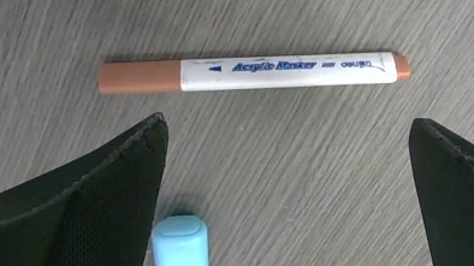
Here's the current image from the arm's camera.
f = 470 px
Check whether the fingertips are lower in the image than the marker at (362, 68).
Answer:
Yes.
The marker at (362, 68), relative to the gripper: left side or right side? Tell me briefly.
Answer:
Right!
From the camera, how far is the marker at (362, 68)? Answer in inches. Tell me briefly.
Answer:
Estimated at 7.6 inches.
